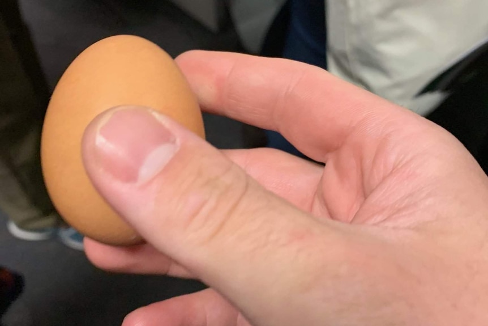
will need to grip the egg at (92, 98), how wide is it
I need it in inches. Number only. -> 1.7
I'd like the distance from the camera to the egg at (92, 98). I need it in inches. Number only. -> 7.6
